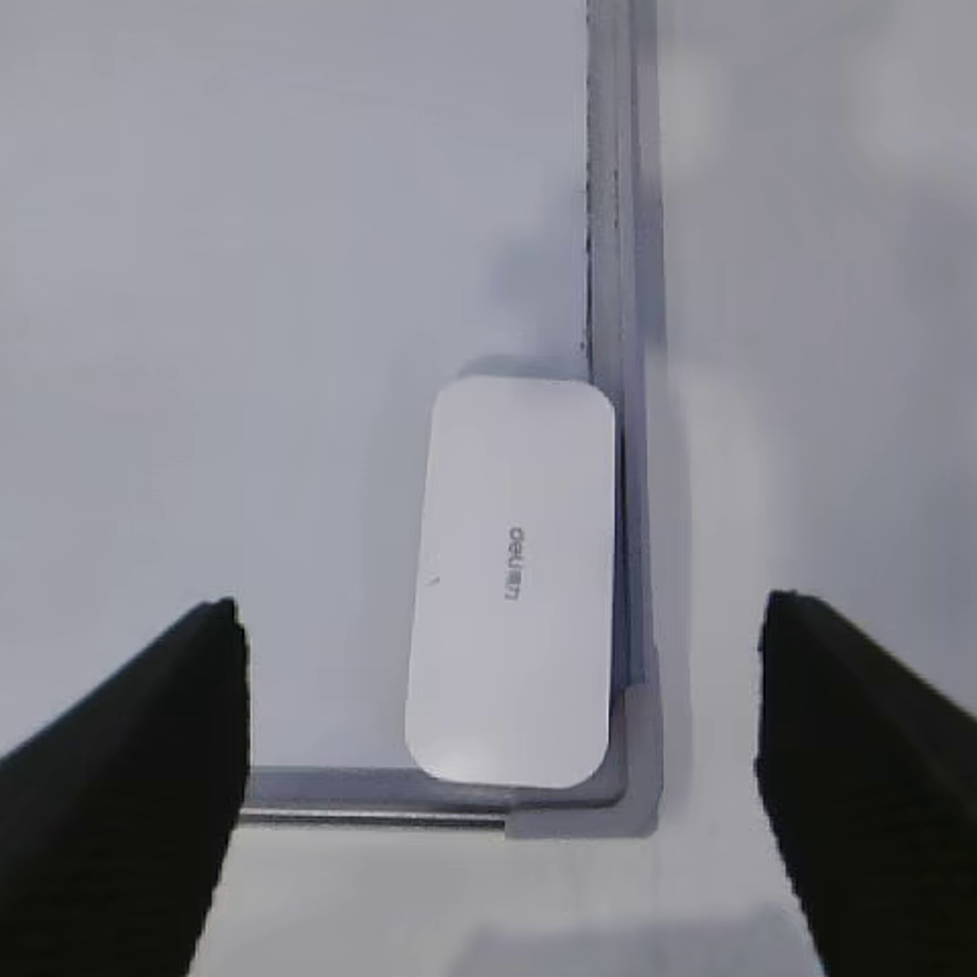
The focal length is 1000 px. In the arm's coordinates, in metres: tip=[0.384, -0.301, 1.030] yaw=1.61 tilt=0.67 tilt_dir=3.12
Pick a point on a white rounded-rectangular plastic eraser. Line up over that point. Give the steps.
White rounded-rectangular plastic eraser: pixel (509, 581)
Going straight down, the gripper lands at: (457, 686)
Offset right in the image ~ 0.016 m
Offset up in the image ~ 0.031 m
Image right, in the arm's axes = (cos(yaw), sin(yaw)) = (cos(1.61), sin(1.61)) = (-0.039, 0.999)
Image up, in the arm's axes = (-sin(yaw), cos(yaw)) = (-0.999, -0.039)
Move = offset right * image right + offset up * image up = 0.016 * (-0.039, 0.999) + 0.031 * (-0.999, -0.039) = (-0.032, 0.015) m
New position = tip + move = (0.384, -0.301) + (-0.032, 0.015) = (0.352, -0.286) m
Length of the move = sqrt((-0.032)**2 + 0.015**2) = 0.035 m
Already lined up (within 0.02 m)? 0.035 >= 0.02, so no
